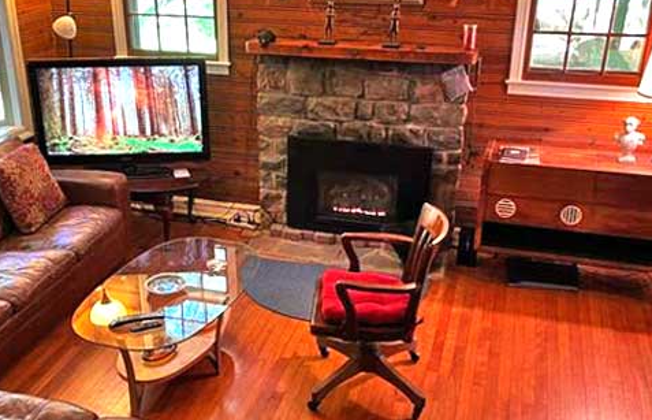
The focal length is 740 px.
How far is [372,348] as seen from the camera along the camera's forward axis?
3.31m

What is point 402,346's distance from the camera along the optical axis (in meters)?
3.26

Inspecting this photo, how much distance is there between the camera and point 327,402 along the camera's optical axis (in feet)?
11.0

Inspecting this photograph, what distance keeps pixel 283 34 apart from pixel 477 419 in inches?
111

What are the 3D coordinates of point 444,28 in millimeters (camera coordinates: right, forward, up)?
(719, 4636, 1105)

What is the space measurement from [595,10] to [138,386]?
333 cm

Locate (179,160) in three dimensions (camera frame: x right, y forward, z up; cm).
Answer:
(-99, 496, 33)

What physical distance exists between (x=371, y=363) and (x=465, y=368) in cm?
59

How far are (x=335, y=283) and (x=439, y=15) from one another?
210 centimetres

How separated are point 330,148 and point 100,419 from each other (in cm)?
273

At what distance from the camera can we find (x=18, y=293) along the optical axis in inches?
136

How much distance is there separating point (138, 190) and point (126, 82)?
0.74 metres

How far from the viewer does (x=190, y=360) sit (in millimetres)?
3356

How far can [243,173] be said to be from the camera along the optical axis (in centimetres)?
538

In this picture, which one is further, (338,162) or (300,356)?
(338,162)

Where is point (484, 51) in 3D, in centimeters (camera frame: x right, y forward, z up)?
(96, 465, 96)

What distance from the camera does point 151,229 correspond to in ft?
17.1

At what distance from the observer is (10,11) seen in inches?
187

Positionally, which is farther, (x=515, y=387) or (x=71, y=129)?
(x=71, y=129)

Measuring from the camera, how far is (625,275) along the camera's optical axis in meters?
4.69

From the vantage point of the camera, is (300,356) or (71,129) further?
(71,129)
